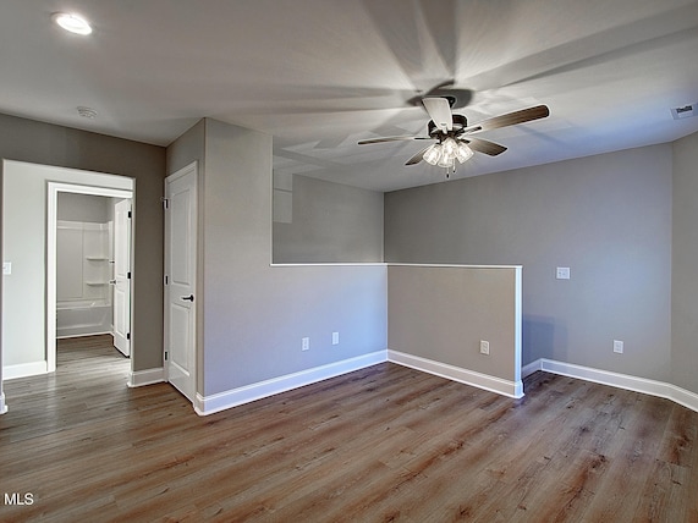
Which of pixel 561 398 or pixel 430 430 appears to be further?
pixel 561 398

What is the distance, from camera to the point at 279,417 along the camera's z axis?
2.98 metres

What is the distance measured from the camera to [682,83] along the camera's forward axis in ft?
7.45

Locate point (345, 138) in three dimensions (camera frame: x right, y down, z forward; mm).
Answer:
(-29, -1169, 3480)

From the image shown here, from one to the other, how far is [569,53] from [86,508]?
351cm

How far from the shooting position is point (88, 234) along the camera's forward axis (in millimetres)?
6070

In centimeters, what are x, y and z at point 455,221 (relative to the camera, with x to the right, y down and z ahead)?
(151, -56, 512)

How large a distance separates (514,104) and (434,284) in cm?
200

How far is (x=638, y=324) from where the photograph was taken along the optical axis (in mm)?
3534

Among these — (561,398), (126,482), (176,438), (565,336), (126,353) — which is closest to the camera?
(126,482)

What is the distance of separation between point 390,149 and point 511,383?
2582mm

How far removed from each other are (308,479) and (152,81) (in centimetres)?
265

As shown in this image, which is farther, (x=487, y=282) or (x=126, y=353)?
(x=126, y=353)

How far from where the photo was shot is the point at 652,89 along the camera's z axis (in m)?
2.36

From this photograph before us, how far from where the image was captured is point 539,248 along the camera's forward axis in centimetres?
429

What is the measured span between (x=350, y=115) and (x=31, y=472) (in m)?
3.13

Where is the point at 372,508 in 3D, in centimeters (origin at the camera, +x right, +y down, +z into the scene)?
(12, 129, 190)

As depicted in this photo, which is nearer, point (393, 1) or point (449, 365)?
point (393, 1)

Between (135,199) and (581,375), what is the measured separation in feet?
16.4

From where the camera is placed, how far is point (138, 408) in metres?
3.14

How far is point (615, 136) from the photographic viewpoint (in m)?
3.25

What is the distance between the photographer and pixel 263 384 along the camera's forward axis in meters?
3.39

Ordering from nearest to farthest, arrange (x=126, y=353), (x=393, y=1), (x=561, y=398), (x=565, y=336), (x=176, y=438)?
(x=393, y=1)
(x=176, y=438)
(x=561, y=398)
(x=565, y=336)
(x=126, y=353)
